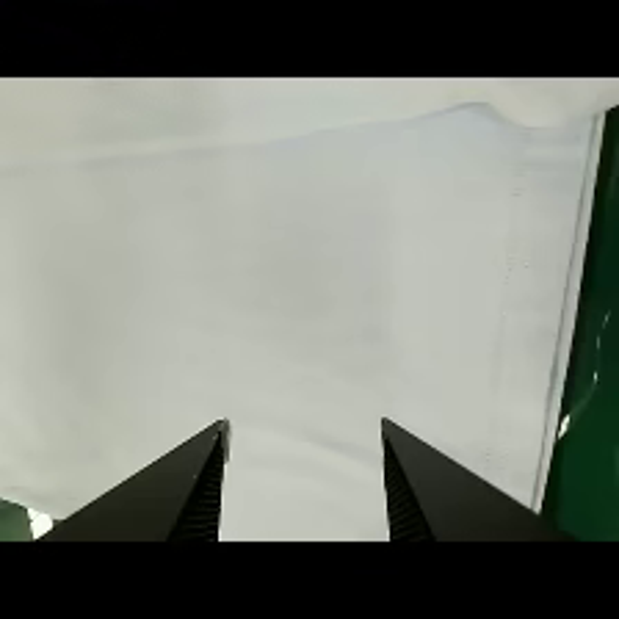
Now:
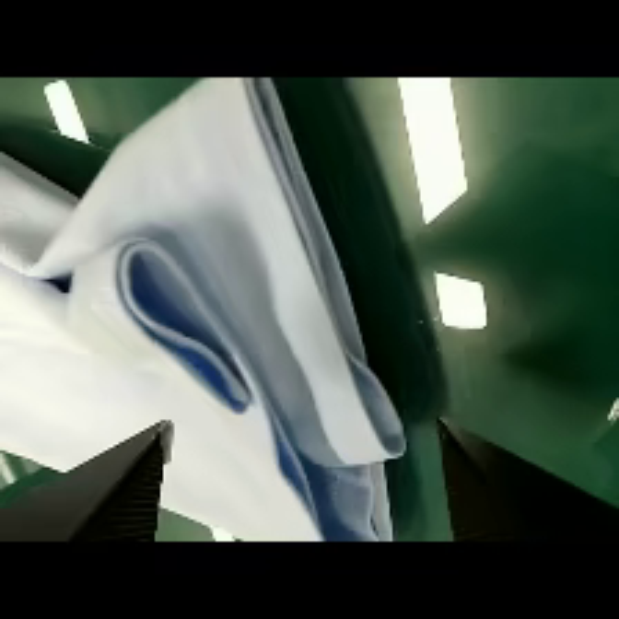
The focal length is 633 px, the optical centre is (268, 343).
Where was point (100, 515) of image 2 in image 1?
on the gripper
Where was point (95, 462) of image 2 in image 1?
on the gripper
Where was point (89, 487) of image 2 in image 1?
on the gripper
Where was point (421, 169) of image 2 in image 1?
out of view
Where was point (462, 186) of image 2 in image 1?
out of view
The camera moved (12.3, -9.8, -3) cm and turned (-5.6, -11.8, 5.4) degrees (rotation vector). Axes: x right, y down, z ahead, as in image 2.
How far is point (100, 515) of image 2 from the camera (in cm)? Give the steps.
Same point in image 1: it moves with the camera, so can't triangulate
Estimated depth ≈ 12.5 cm
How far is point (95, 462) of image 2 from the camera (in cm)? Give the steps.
Same point in image 1: it moves with the camera, so can't triangulate
Estimated depth ≈ 13.6 cm
